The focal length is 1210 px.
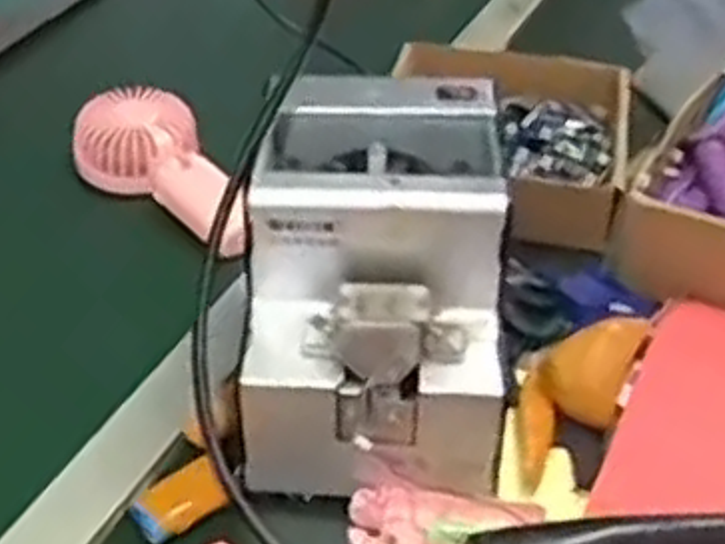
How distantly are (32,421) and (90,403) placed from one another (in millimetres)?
41

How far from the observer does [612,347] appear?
654 millimetres

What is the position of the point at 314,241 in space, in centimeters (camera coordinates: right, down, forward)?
(-2.4, -1.5, 57.5)

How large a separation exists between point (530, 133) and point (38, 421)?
372mm

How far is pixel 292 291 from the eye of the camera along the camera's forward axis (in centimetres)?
59.0

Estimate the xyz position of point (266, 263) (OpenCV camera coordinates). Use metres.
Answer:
(-0.047, -0.005, 0.584)

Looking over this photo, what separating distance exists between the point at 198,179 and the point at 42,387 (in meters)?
0.173

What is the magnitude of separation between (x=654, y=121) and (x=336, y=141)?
1.146 feet

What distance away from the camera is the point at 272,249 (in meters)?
0.580

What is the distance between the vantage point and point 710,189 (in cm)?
75.1

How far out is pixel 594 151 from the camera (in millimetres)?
806

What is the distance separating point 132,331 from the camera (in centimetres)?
71.6

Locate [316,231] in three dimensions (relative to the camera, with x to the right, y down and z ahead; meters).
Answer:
(-0.023, -0.020, 0.574)

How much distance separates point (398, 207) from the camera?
566mm

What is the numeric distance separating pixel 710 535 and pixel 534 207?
0.273 metres

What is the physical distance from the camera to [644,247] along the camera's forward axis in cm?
72.5

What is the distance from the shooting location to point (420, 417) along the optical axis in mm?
570

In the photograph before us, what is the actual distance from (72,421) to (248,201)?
23.0cm
